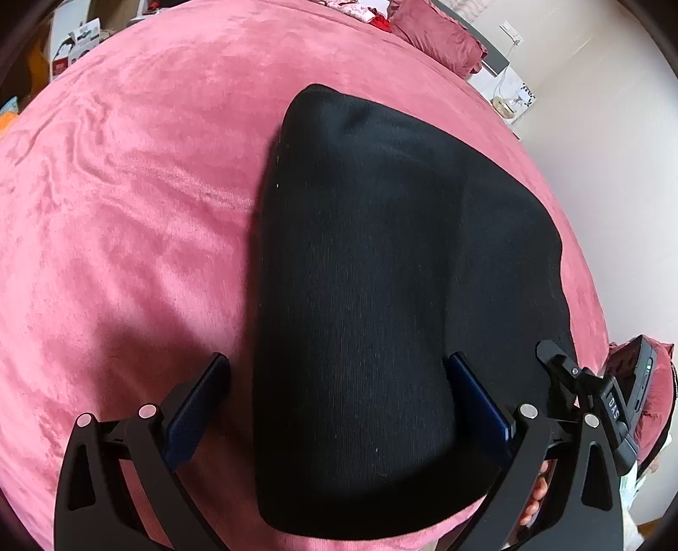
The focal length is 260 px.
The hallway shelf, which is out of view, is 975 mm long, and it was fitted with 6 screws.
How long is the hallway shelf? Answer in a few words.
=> 975 mm
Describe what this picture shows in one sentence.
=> A gripper with dark fingers reaches over a folded black cloth item lying on a pink bedspread, with a pillow and pale walls in the background.
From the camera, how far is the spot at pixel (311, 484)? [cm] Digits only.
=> 6.7
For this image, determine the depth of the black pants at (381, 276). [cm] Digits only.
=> 10.4
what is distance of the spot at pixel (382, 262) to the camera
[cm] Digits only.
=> 10.7
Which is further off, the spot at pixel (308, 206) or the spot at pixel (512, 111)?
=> spot at pixel (512, 111)
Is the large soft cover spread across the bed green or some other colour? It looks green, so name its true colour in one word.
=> Pink
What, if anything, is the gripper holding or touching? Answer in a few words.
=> The folded black fabric
